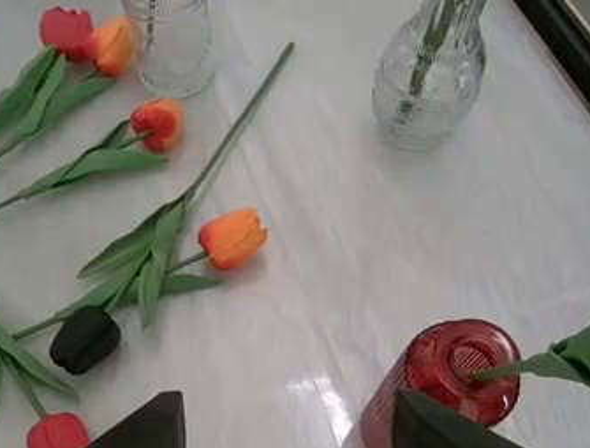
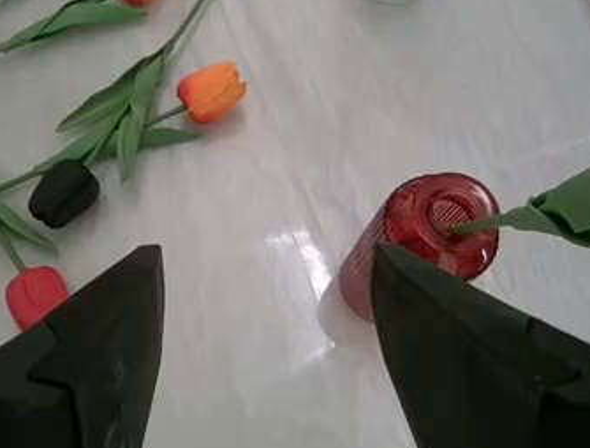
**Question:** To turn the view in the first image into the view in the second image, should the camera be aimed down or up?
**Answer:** down

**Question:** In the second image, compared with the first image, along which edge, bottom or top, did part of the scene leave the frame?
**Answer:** top

